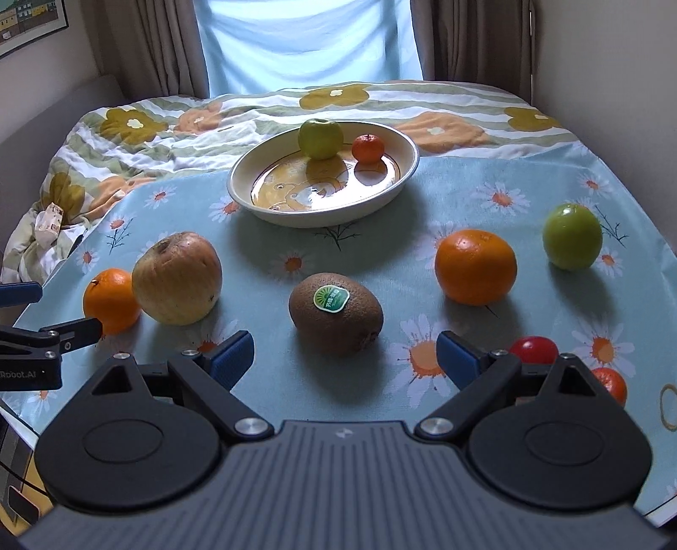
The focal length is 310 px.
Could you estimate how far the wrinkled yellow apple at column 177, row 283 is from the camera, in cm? Roughly 19.2 centimetres
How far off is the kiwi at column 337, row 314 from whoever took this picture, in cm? Roughly 17.9 centimetres
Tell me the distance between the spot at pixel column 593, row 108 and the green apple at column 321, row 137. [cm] Roughly 104.2 centimetres
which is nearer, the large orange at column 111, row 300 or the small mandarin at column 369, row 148 The large orange
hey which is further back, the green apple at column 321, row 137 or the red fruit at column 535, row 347 The green apple
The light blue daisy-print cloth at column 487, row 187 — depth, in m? Roughly 0.306 metres
